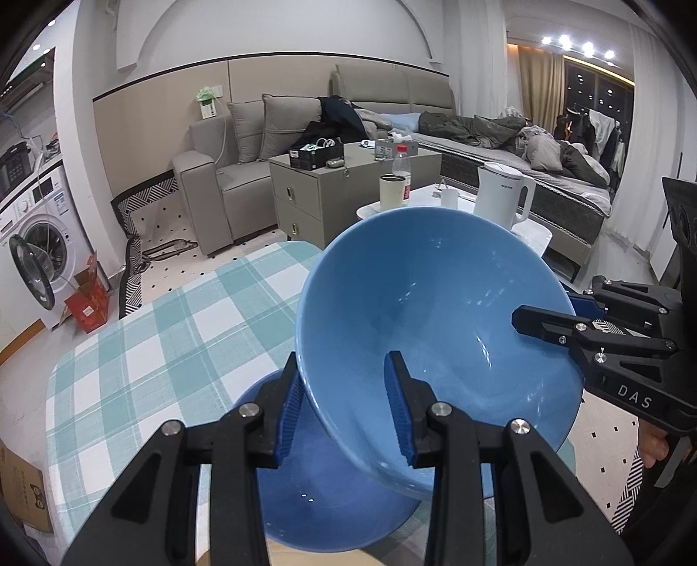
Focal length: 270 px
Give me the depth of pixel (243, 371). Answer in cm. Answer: 33.3 cm
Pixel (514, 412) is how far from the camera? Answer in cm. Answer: 13.3 cm
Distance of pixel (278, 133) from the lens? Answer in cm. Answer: 143.8 cm
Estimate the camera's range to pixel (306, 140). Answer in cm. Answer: 149.4 cm
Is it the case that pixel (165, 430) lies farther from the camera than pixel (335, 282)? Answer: No
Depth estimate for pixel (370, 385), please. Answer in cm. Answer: 15.1 cm
